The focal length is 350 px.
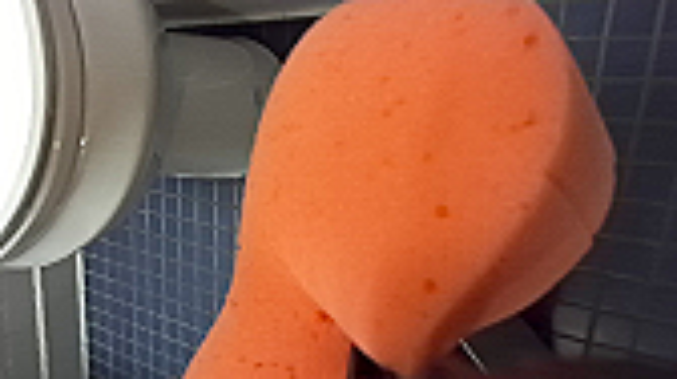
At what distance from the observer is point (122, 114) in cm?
26.4

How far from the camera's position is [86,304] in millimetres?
985

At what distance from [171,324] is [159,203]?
11.83 inches

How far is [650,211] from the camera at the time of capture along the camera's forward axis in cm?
46.4

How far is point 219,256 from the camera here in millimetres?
771

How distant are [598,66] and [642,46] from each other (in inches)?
1.91

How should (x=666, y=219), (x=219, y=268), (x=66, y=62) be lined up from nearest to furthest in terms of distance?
(x=66, y=62)
(x=666, y=219)
(x=219, y=268)

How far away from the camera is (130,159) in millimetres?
275

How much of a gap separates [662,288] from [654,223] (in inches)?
3.44

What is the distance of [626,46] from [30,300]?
4.225 feet

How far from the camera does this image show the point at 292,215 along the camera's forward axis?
100mm

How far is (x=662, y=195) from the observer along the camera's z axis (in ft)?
1.499

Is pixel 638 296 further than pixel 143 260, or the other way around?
pixel 143 260

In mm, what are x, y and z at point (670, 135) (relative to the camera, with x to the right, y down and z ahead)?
(437, -74, 445)

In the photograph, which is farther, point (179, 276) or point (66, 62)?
point (179, 276)

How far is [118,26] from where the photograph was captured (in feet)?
0.834

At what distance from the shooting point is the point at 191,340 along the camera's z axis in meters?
0.841

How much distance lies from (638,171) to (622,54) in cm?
15.4

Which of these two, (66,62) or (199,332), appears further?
(199,332)

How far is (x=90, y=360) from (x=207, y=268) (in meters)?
0.571

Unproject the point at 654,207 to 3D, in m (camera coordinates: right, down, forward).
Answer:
(0.432, 0.020, 0.462)

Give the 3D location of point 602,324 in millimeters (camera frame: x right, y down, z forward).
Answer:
(390, 188, 498)

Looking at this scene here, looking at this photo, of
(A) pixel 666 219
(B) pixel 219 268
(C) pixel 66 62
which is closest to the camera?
(C) pixel 66 62
